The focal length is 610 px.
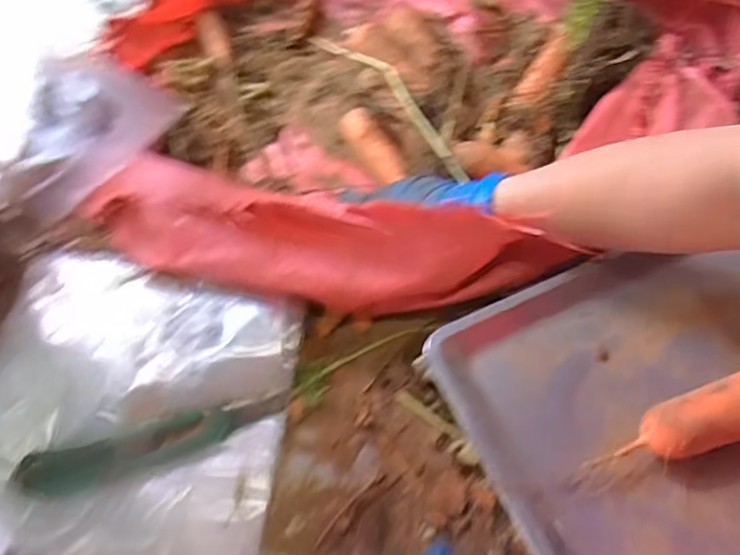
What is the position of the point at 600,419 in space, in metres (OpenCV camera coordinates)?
(0.160, 0.097, 0.412)

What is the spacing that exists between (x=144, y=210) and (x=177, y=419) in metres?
0.177

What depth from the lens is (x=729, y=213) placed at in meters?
0.358

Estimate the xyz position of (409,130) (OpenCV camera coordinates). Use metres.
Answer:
(0.043, -0.151, 0.614)

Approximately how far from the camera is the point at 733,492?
0.383 m

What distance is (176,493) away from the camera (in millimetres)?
474

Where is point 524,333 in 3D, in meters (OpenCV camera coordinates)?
(0.114, 0.040, 0.440)

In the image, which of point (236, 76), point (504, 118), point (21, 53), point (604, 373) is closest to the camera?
point (604, 373)

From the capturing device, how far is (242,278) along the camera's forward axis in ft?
1.692

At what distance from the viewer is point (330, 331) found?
1.798 feet

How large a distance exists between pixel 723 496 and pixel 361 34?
1.910ft

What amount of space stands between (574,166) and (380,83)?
12.02 inches

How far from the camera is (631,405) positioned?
0.416 meters

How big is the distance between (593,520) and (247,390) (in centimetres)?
27.7

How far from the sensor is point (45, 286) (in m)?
0.568

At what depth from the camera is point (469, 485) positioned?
47.2cm

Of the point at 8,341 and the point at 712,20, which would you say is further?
the point at 712,20

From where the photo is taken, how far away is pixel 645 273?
0.459 m

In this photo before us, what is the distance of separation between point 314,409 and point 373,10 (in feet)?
1.677

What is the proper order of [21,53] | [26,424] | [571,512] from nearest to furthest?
1. [571,512]
2. [26,424]
3. [21,53]

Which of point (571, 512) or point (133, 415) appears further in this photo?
point (133, 415)

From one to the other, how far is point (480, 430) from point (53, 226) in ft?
1.427

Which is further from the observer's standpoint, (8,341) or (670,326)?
(8,341)
